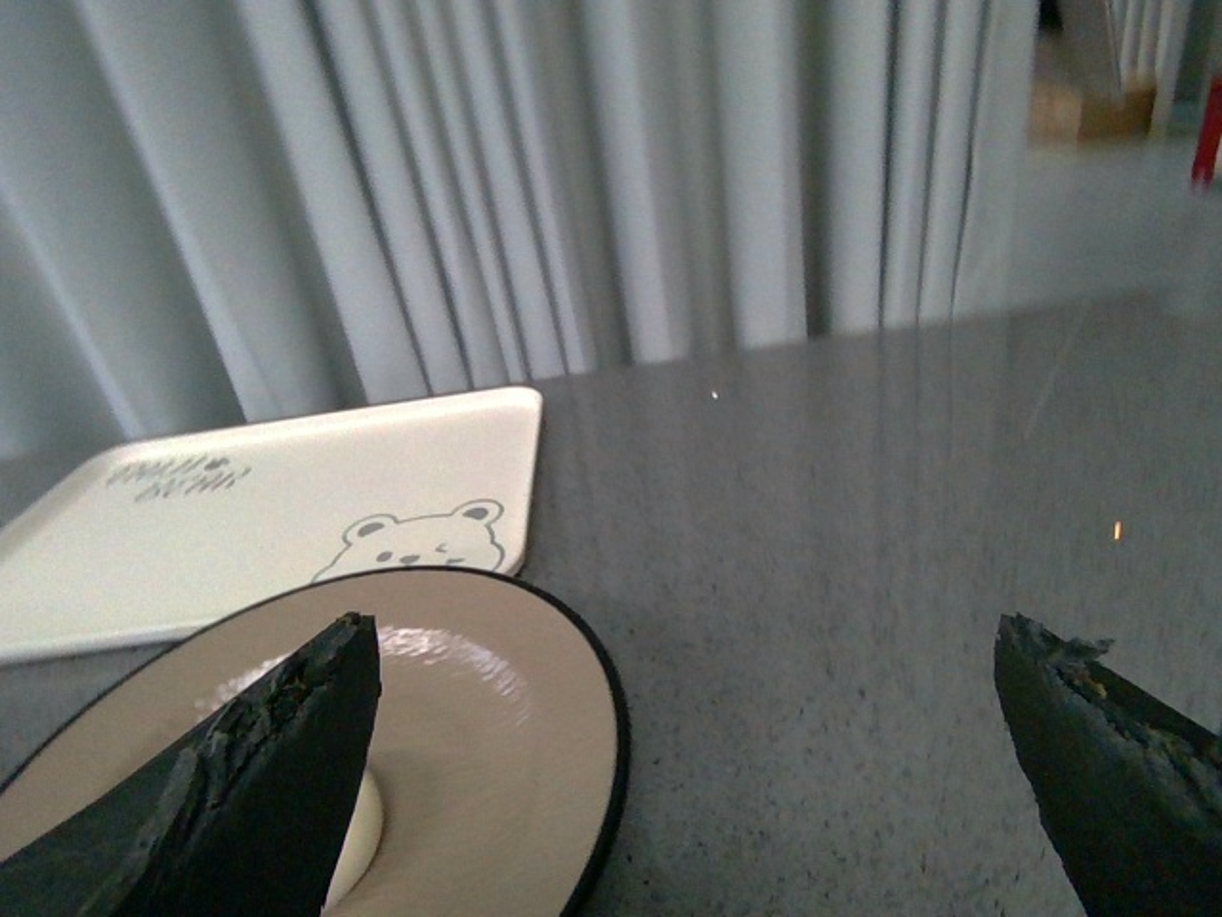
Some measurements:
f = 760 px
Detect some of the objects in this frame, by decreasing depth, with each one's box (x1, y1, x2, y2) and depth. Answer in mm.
- white curtain: [0, 0, 1035, 457]; 594 mm
- white cutting board: [0, 388, 542, 661]; 520 mm
- brown plate: [0, 569, 628, 917]; 277 mm
- white round object: [323, 770, 384, 911]; 242 mm

